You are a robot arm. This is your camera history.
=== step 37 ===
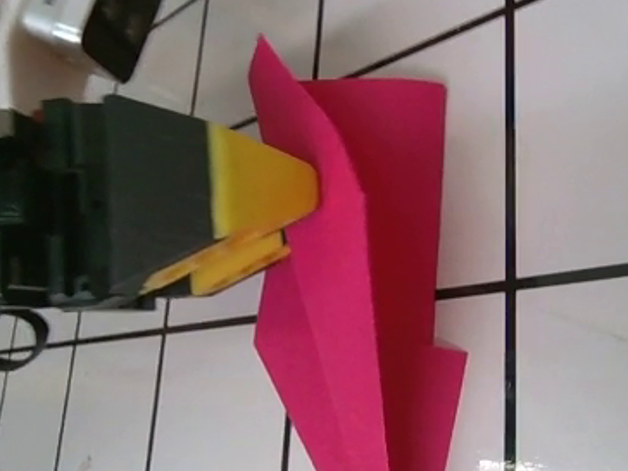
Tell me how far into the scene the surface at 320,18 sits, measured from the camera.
32.2 centimeters
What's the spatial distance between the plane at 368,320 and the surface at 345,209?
3.6 centimeters
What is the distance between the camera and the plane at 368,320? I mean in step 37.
21.2 centimeters
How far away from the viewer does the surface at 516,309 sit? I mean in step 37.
20.6 centimeters
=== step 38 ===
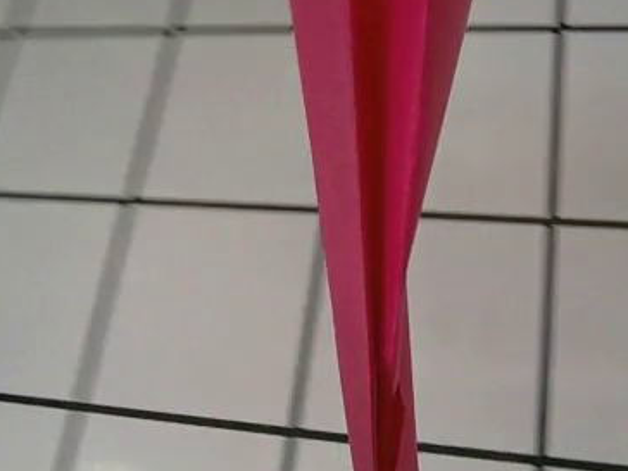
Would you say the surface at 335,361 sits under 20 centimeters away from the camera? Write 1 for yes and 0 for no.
0
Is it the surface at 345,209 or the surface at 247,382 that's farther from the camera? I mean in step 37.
The surface at 247,382
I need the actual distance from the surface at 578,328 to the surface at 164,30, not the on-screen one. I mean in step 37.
33.7 centimeters
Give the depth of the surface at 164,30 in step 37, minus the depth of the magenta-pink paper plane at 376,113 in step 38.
36.4 centimeters
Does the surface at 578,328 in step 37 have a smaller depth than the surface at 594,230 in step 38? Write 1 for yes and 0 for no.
1
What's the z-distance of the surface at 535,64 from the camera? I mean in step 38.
31.8 centimeters
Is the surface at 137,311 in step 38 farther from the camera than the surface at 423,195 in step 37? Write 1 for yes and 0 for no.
1
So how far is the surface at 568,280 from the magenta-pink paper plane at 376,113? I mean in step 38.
22.7 centimeters
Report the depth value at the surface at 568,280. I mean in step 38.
27.6 centimeters
